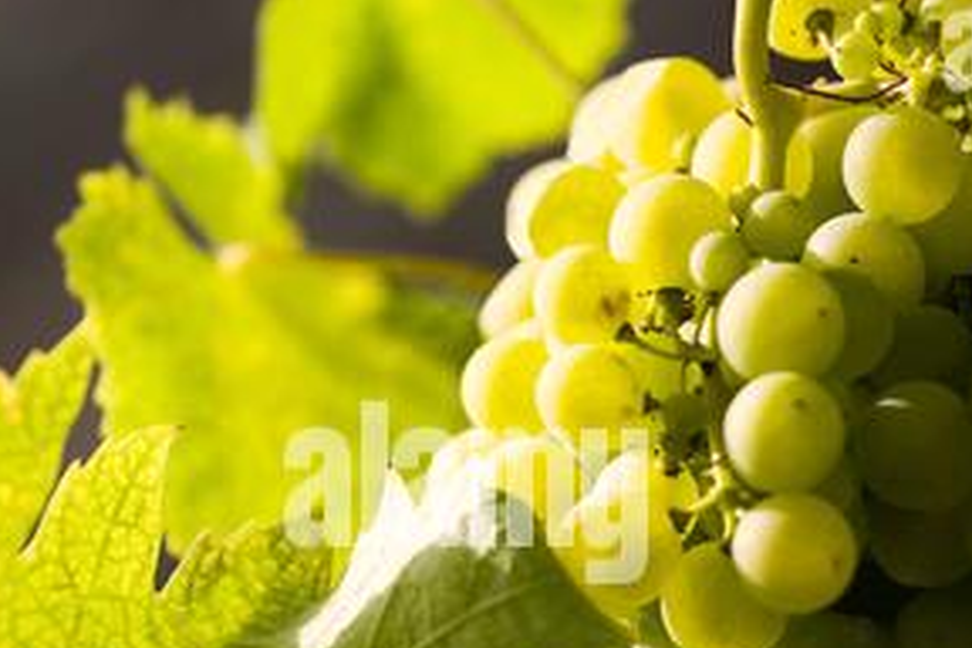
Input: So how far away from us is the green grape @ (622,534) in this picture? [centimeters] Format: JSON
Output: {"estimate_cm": 34.1}
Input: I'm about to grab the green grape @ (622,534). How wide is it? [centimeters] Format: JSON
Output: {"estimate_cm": 1.7}
